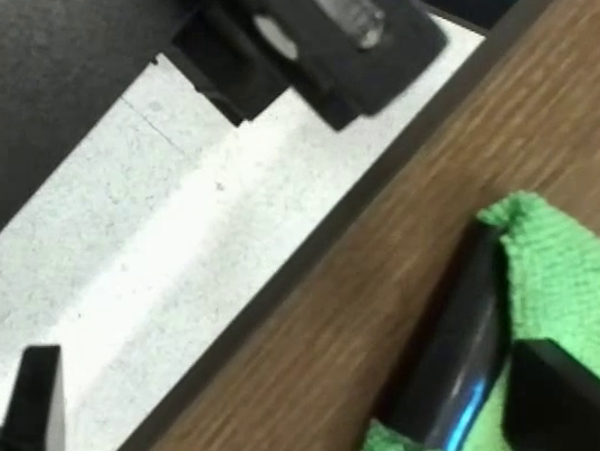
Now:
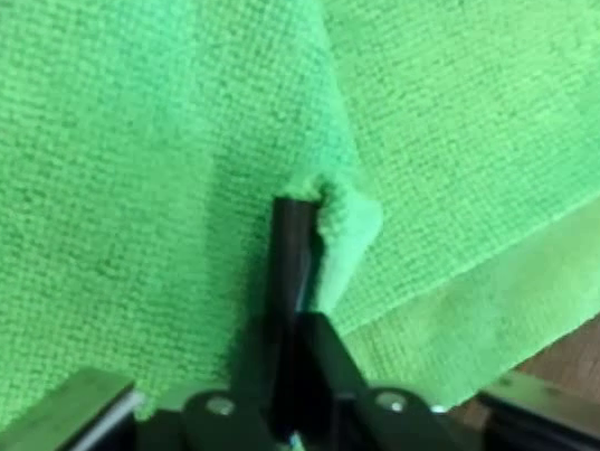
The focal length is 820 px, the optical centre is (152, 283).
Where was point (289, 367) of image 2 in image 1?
on the gripper
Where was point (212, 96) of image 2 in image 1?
out of view
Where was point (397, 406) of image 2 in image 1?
on the gripper
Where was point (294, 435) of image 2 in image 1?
on the gripper
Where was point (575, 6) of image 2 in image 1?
out of view
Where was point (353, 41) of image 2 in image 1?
out of view
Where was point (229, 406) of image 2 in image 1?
on the gripper
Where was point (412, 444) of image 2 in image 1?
on the gripper
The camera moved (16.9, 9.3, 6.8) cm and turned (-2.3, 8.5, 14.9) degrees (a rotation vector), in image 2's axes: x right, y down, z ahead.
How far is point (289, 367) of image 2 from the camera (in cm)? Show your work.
Match in image 1: it moves with the camera, so can't triangulate
Depth ~ 15.1 cm
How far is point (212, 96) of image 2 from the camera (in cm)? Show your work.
Match in image 1: out of view, so can't triangulate
Depth ~ 16.7 cm
